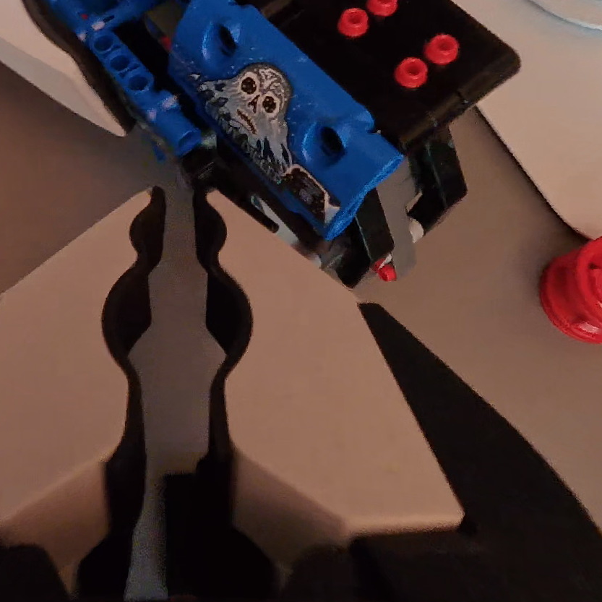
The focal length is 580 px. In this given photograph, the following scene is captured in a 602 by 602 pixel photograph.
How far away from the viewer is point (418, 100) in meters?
0.116

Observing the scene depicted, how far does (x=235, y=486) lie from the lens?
74mm

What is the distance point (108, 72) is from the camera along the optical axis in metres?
0.139

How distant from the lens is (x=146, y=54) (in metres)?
0.145

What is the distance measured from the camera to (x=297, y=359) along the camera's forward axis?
0.286ft

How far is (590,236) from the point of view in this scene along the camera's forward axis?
220mm
